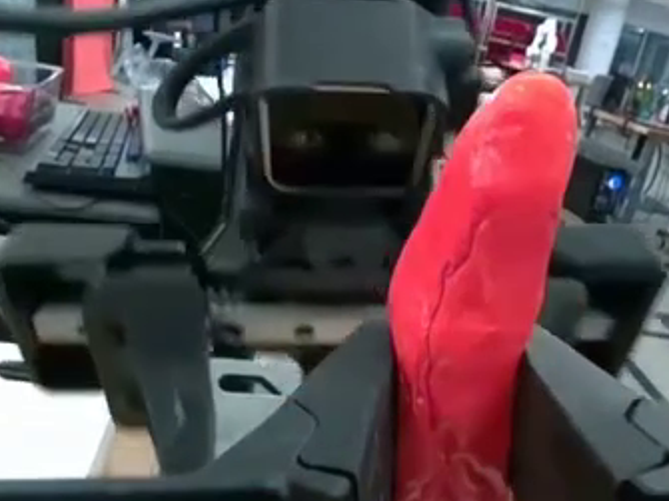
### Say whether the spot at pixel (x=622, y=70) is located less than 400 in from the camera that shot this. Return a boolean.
true

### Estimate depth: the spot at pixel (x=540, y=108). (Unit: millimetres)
I'd estimate 81 mm.

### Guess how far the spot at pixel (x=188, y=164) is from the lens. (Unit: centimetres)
87.5 cm, roughly.

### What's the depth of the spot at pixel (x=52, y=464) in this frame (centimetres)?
The spot at pixel (x=52, y=464) sits about 47.3 cm away.

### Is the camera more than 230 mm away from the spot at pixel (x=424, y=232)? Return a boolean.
false

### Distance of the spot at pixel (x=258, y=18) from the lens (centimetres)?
16.8 cm, roughly.

